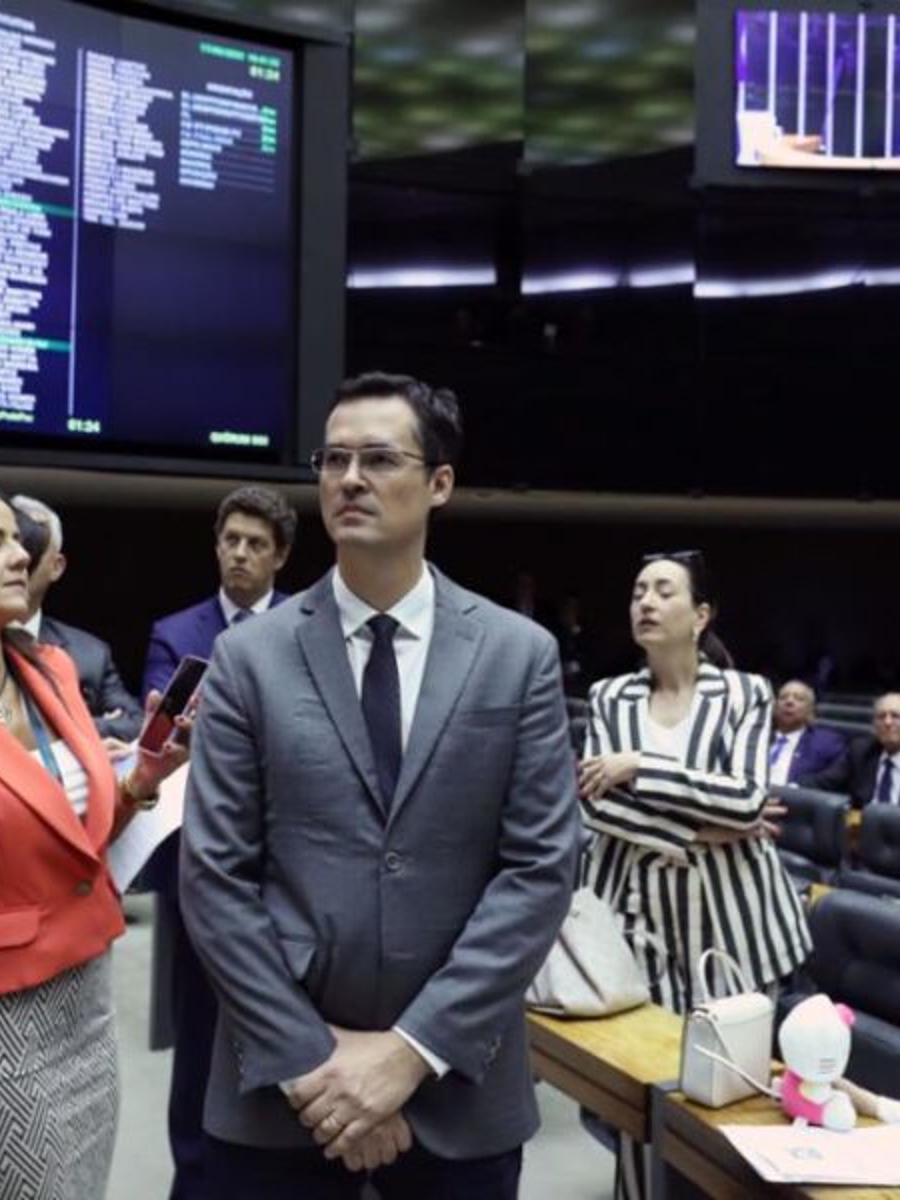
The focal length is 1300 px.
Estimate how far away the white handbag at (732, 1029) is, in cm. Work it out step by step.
Opposite edges: (724, 951), (712, 1108)
Physical size: about 24.0 cm
Size in the image = sqrt((724 - 712)^2 + (1108 - 951)^2) = 157 px
Depth = focal length * physical size / size in the image = 1300 * 24.0 / 157 = 198.7 cm
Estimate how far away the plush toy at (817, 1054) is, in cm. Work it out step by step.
Opposite edges: (814, 994), (818, 1126)
Physical size: about 19.3 cm
Size in the image = sqrt((818 - 814)^2 + (1126 - 994)^2) = 132 px
Depth = focal length * physical size / size in the image = 1300 * 19.3 / 132 = 190.1 cm
